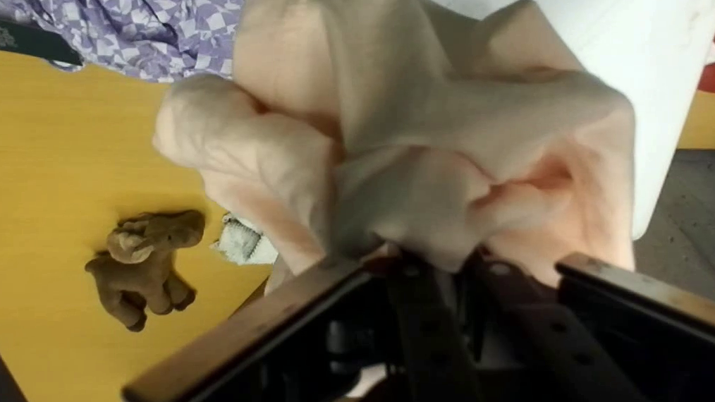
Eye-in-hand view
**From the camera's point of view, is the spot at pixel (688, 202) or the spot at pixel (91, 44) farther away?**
spot at pixel (688, 202)

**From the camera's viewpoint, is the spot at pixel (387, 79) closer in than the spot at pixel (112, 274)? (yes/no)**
Yes

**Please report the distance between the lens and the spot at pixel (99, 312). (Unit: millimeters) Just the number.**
779

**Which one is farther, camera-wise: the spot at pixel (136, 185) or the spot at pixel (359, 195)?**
spot at pixel (136, 185)

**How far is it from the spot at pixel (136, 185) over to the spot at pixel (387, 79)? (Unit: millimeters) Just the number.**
570

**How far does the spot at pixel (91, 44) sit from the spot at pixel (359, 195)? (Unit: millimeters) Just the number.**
430

